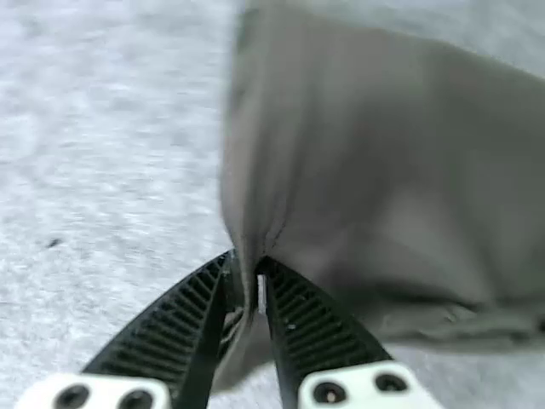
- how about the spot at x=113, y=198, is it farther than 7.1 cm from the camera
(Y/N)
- Y.
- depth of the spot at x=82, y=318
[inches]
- 7.9 in.
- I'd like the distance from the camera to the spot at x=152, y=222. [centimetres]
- 17.3 cm.
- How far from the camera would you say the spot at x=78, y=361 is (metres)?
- 0.217 m.
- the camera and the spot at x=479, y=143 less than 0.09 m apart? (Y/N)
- N.
